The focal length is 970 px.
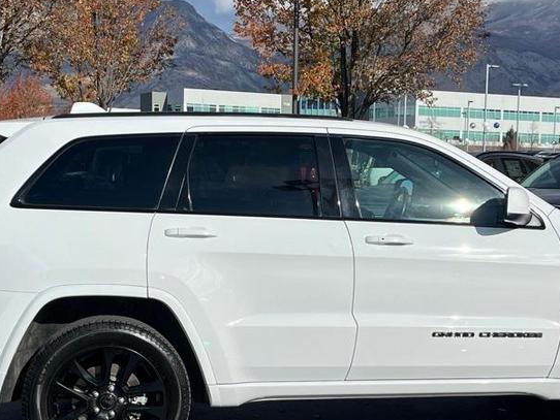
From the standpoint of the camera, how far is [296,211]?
5.13 meters

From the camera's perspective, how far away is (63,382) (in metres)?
4.99

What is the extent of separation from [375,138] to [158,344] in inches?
64.1

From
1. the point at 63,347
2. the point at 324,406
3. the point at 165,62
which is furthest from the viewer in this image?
the point at 165,62

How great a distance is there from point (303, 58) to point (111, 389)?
24441 millimetres

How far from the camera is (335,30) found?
2607 cm

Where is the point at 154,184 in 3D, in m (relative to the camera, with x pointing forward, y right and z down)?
(5.12, -0.65, -0.13)

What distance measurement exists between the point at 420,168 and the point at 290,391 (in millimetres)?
1406

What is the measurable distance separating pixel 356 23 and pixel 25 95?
45137mm

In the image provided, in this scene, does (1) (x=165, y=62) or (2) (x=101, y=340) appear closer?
(2) (x=101, y=340)

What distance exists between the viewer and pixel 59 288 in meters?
4.88

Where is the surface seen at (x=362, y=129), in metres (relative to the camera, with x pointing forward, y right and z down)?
(5.38, 0.45, -0.44)

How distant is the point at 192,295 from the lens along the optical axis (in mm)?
4947

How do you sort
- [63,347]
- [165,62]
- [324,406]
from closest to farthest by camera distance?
[63,347] < [324,406] < [165,62]

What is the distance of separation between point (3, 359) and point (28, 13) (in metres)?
18.9

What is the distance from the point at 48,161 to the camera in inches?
200

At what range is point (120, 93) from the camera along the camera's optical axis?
38.4 m

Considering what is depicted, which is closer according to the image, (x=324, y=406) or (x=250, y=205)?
(x=250, y=205)

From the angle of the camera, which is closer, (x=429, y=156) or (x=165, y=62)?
(x=429, y=156)

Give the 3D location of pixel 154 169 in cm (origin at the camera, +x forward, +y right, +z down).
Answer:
(515, -66, -21)

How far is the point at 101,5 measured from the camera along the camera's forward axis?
33262mm

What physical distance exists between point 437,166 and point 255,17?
2364 cm

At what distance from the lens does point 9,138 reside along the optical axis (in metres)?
5.20
